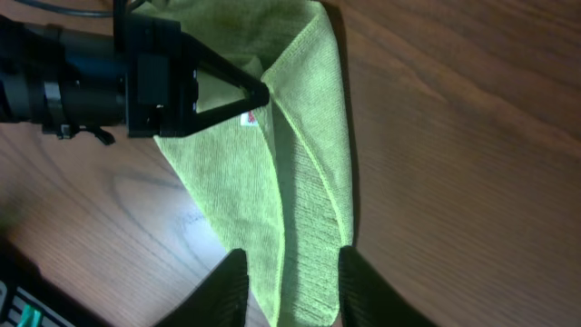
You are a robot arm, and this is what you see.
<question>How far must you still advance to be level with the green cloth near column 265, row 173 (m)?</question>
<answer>To be level with the green cloth near column 265, row 173, the gripper must still advance 0.172 m.</answer>
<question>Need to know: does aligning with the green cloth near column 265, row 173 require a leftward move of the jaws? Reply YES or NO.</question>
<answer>YES</answer>
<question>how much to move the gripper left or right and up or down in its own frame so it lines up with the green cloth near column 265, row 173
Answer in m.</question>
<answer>To line the gripper up with the green cloth near column 265, row 173 in its own frame, it should move 0.022 m to the left and 0.051 m down.</answer>
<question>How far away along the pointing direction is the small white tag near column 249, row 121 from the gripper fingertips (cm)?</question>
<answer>Along the gripper's pointing direction, the small white tag near column 249, row 121 lies ahead of the fingertips by 18.5 cm.</answer>
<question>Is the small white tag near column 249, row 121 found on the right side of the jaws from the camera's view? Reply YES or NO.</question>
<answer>NO</answer>
